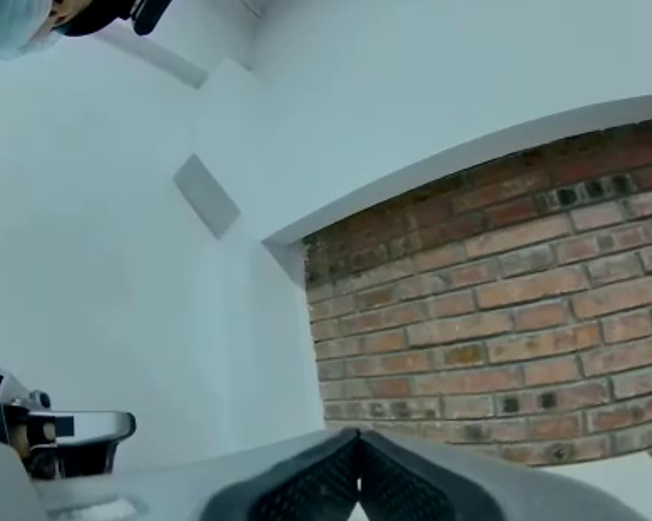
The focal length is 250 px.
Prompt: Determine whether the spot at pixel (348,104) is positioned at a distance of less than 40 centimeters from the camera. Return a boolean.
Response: false

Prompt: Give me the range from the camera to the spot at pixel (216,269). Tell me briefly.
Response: 76.0 centimeters or so.

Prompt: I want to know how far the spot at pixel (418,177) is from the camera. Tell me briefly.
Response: 54.8 centimeters from the camera.

